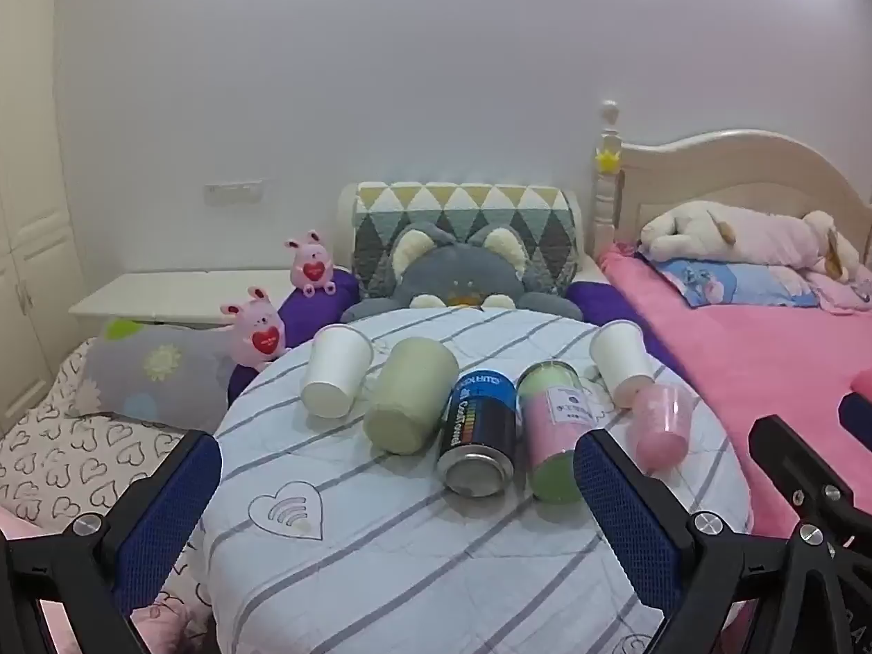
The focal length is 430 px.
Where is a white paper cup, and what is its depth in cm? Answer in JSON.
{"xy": [340, 362], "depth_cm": 43.2}
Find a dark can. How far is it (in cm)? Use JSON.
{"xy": [479, 434], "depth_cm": 32.0}
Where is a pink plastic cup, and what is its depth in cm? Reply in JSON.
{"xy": [664, 409], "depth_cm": 32.8}
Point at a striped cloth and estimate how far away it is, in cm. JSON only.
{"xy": [386, 612], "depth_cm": 23.4}
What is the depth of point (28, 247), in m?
1.30
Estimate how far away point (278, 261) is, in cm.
152.2
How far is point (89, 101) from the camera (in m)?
1.29
